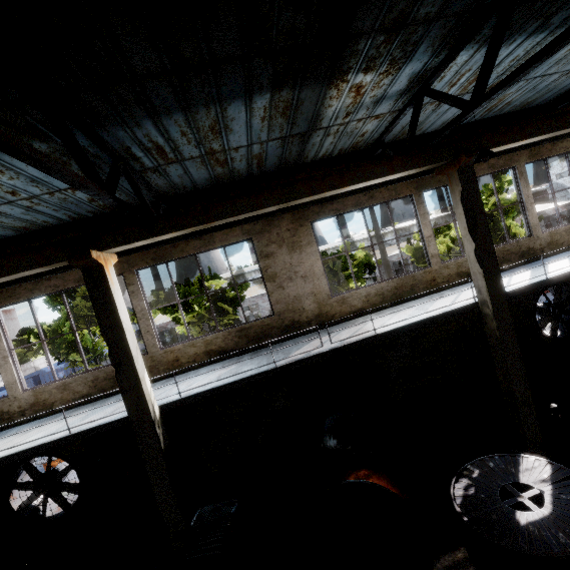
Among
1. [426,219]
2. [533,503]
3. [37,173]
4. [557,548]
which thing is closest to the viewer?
[557,548]

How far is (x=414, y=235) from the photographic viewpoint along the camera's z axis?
29.7 m

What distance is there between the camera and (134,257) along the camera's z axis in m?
10.1

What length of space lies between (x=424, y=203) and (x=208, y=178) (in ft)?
23.7

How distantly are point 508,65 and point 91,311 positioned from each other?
29339mm

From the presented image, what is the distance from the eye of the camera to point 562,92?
1062cm

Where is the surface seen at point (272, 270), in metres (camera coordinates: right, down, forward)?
(-0.37, -0.46, 10.46)

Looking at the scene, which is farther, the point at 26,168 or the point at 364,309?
the point at 364,309

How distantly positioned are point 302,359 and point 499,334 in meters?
5.07

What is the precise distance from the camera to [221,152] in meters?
8.01

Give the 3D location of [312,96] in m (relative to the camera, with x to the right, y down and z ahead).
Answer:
(0.57, -3.87, 6.55)

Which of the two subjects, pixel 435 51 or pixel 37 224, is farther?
pixel 37 224

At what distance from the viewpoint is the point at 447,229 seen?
27458 millimetres

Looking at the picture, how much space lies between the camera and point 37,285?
32.2 ft

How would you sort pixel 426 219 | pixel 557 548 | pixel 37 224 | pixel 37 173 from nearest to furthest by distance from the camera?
pixel 557 548, pixel 37 173, pixel 37 224, pixel 426 219

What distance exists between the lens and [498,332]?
26.2 feet

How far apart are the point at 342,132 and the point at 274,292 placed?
5133mm

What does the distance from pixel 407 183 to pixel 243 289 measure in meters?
17.3

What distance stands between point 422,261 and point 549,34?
21450 millimetres

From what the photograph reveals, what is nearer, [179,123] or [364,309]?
[179,123]

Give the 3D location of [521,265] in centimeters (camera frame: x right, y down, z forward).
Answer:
(860, -69, 1132)

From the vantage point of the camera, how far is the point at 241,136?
7.46 metres

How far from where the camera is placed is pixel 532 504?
16.0 ft
